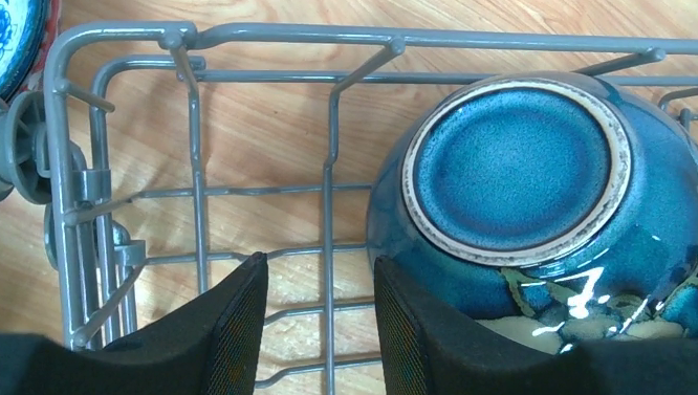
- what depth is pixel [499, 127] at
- It's about 13.6 cm away.
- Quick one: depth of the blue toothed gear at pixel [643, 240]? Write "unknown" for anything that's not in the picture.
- unknown
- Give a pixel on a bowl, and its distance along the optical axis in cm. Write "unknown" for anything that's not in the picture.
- [540, 193], 13.0 cm
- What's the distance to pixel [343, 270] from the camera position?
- Approximately 21.8 cm.
